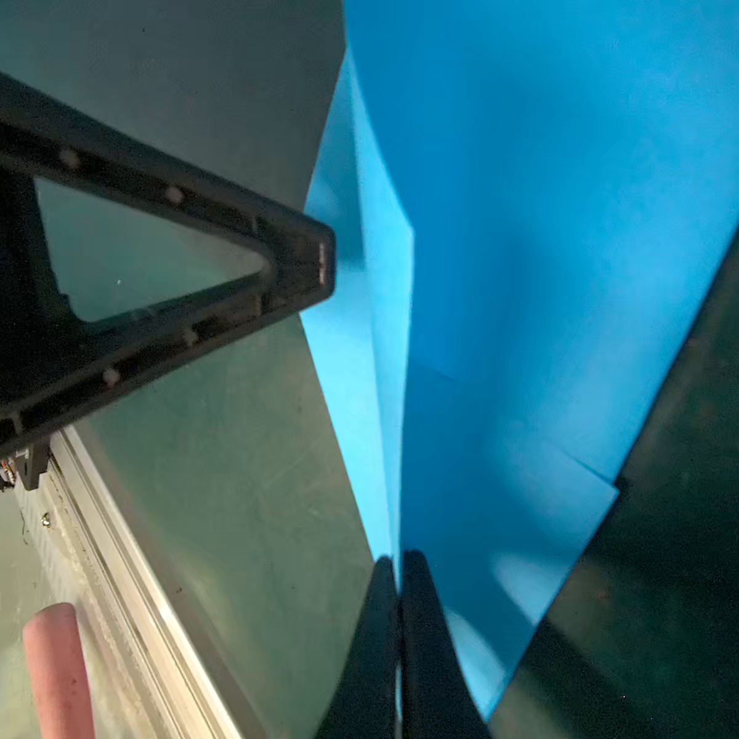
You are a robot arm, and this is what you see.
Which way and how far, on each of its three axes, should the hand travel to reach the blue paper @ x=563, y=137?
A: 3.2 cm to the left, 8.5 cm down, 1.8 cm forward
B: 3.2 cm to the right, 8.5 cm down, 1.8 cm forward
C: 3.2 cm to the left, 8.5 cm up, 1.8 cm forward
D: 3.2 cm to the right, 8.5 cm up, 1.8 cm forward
D
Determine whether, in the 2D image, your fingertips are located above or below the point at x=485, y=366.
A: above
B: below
B
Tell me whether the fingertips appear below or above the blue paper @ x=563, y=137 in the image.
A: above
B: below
B
